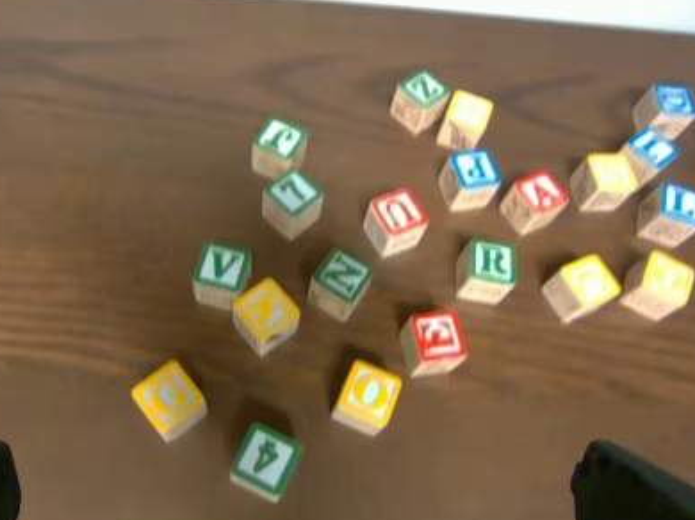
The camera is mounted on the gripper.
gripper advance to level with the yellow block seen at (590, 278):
26 cm
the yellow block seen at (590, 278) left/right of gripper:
Right
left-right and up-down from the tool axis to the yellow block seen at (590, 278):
19 cm right / 10 cm down
